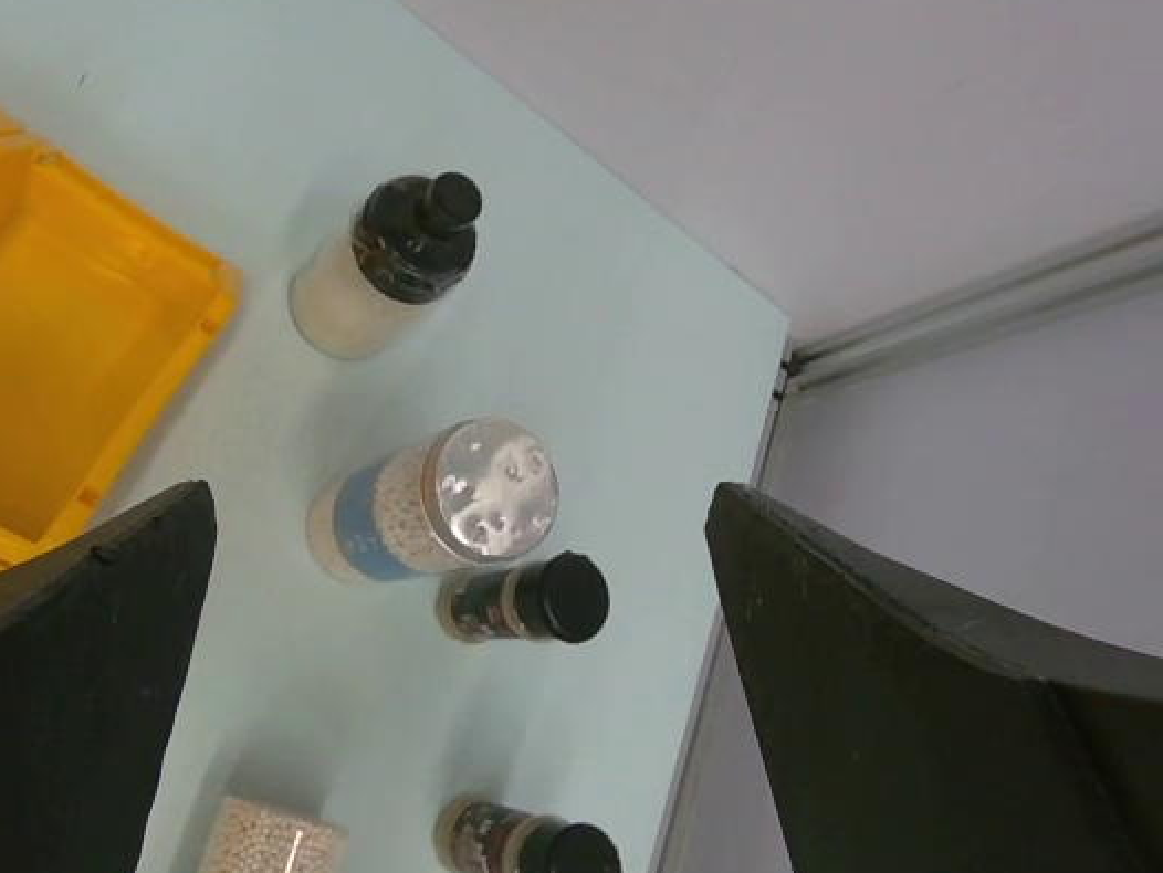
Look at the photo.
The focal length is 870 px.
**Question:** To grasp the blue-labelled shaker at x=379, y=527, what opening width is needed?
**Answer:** 0.056 m

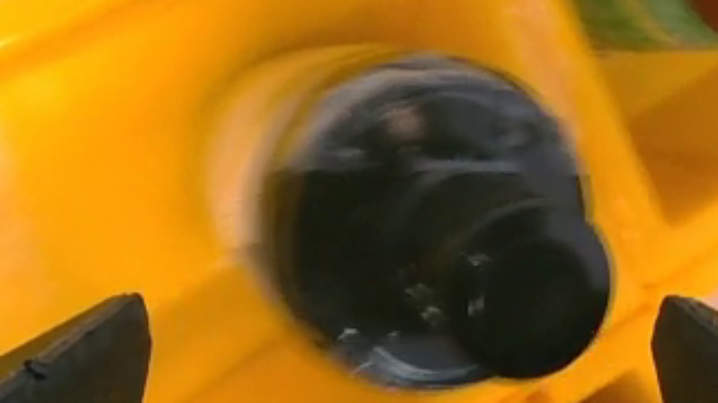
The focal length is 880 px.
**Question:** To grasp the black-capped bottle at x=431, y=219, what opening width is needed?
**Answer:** 0.057 m

